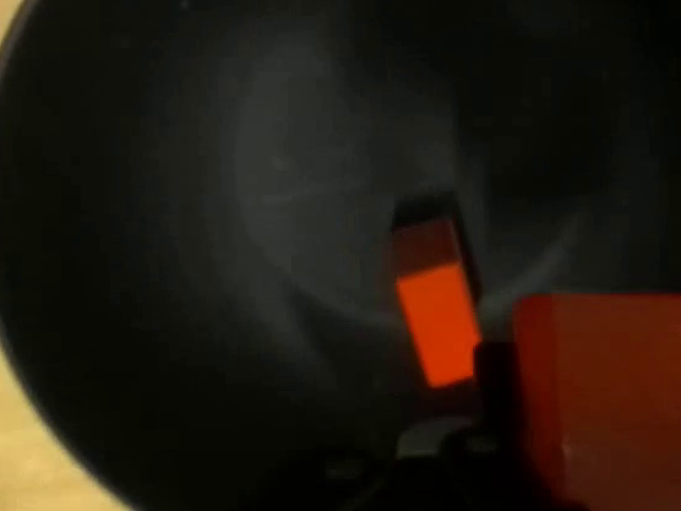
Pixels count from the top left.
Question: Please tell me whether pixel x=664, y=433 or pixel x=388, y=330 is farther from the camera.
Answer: pixel x=388, y=330

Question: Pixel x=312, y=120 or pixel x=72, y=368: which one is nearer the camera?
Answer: pixel x=72, y=368

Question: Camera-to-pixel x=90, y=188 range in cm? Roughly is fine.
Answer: 20

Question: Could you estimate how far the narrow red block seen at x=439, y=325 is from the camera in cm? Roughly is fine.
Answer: 22

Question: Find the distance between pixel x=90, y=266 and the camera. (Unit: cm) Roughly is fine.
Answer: 20

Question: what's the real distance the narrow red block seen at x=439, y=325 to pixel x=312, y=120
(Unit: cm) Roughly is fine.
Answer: 6

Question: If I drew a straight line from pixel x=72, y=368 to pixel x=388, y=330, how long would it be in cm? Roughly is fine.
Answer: 9

